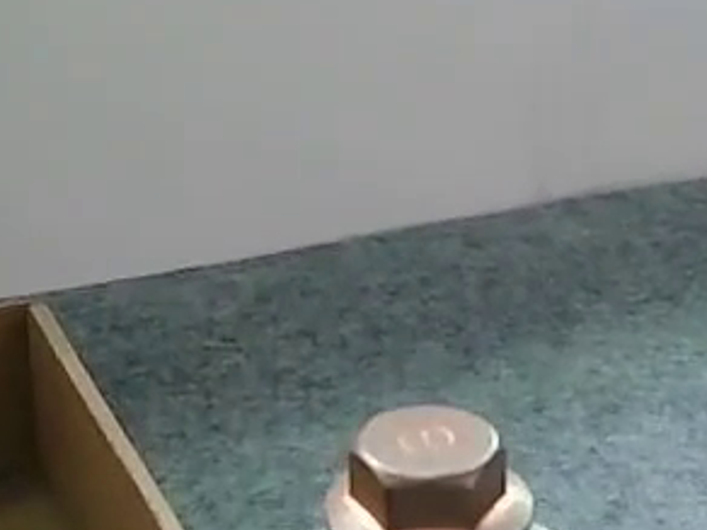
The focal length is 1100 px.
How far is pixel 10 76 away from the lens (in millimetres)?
423

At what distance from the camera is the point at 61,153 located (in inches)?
17.71

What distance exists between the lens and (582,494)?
390mm

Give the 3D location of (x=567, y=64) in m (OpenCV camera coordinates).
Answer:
(0.108, -0.100, 0.553)

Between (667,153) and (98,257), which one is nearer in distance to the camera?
(98,257)

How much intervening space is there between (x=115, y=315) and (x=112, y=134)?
76 mm

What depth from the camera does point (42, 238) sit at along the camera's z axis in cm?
46.5

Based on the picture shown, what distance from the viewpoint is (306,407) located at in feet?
1.333

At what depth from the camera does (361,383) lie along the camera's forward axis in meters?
0.424

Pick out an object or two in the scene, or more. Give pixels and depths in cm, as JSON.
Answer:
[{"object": "copper-coloured hex-head flanged bolt", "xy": [427, 482], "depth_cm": 10.0}]

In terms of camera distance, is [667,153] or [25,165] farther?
[667,153]

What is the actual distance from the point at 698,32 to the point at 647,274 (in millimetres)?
142

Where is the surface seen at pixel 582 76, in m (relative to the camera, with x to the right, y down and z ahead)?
(0.117, -0.096, 0.561)

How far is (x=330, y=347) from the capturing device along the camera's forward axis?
440 millimetres

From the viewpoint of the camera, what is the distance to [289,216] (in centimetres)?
52.3

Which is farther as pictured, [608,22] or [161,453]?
[608,22]

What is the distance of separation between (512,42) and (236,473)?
26.4 centimetres

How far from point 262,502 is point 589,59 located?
0.307 m
